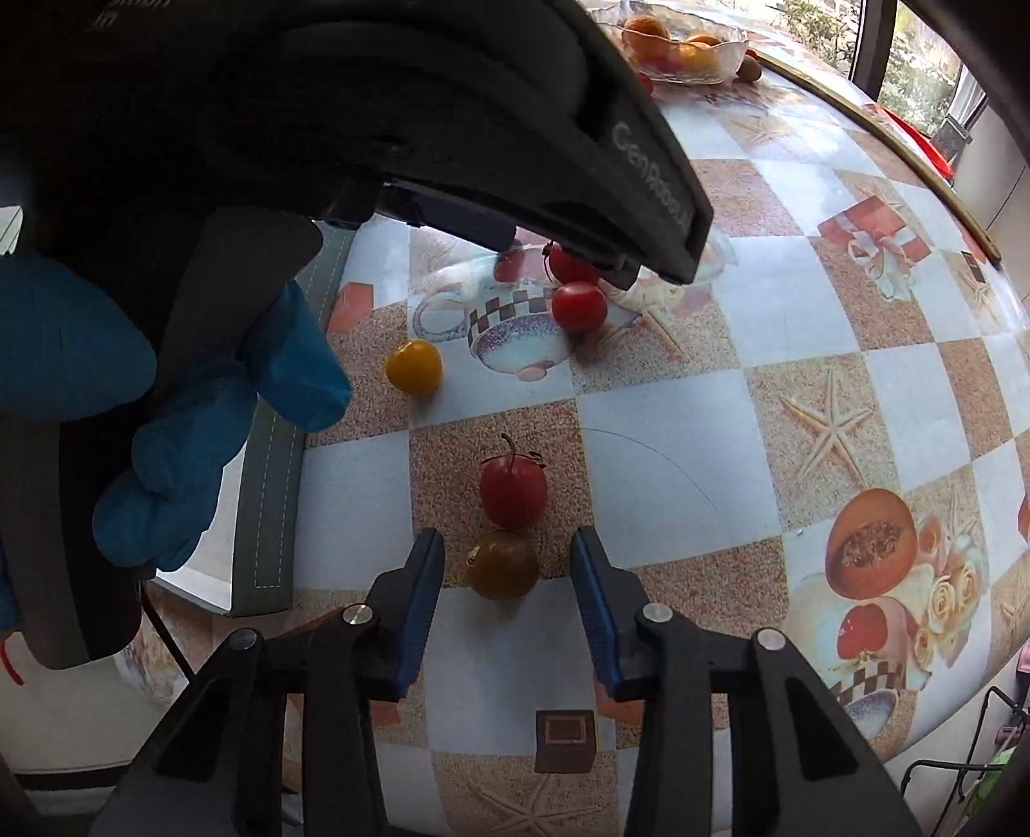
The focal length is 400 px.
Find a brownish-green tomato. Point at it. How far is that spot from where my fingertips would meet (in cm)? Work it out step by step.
Where the fingertips would meet: pixel (508, 549), depth ≈ 12.9 cm
Brownish-green tomato: pixel (502, 562), depth ≈ 11.3 cm
Forward = object depth − fingertip depth = 11.3 − 12.9 = -1.6 cm
Right of the fingertips ≈ -0.2 cm
Down from the fingertips ≈ 0.0 cm
Total distance = √(forward² + right² + down²) = √((-1.6)² + (-0.2)² + 0.0²) = 1.6 cm
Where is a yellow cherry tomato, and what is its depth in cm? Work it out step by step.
Position in the image: (412, 367)
Opposite edges: (384, 367), (441, 367)
Size in pixels = 441 − 384 = 57 px
Physical size ≈ 2.2 cm
Distance from the camera = focal length × physical size / size in pixels = 400 × 2.2 / 57 = 15.4 cm
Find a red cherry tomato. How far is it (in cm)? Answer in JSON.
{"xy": [577, 306], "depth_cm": 13.3}
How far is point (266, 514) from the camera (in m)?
0.136
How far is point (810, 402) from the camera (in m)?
0.117
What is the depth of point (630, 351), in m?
0.140
